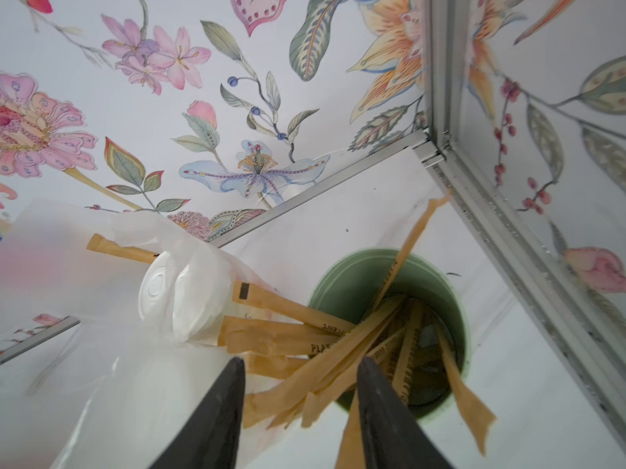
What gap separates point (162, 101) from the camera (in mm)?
305

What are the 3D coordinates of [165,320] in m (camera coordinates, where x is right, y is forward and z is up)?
(-0.124, 0.215, -0.067)

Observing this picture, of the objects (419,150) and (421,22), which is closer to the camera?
(421,22)

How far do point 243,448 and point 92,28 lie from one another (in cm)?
38.7

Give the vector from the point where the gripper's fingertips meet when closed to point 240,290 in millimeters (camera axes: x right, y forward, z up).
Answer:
(-42, 70, 14)

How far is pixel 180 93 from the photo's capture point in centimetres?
30.4

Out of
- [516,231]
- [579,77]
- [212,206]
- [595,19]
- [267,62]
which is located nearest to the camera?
[595,19]

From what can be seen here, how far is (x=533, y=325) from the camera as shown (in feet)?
0.89

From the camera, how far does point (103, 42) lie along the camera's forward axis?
0.24 metres

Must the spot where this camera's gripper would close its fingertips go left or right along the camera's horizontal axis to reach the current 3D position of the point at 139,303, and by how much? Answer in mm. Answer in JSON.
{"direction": "left", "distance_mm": 156}

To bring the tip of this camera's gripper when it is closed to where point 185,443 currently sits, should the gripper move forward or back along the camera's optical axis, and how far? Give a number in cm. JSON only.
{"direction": "back", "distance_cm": 3.7}

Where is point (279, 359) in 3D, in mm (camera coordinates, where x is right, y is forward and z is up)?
(-21, 162, -71)

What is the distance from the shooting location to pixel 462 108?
36.8 centimetres

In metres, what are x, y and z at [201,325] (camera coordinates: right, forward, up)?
(-0.094, 0.216, -0.070)

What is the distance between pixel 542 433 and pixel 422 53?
391 mm

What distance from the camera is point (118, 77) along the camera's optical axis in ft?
0.89

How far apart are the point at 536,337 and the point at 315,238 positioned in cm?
26.5

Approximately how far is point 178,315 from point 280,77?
277 mm

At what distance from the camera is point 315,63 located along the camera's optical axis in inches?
12.51

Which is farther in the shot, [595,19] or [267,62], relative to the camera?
[267,62]

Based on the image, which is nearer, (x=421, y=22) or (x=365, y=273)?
(x=365, y=273)

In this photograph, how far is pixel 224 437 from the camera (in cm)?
7.5

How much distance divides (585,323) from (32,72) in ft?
2.06

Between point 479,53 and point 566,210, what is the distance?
0.579ft

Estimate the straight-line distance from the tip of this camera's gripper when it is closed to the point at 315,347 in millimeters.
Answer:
90

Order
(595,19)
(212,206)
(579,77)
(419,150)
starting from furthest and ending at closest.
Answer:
(212,206) > (419,150) > (579,77) > (595,19)

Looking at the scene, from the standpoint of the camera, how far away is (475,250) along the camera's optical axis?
314mm
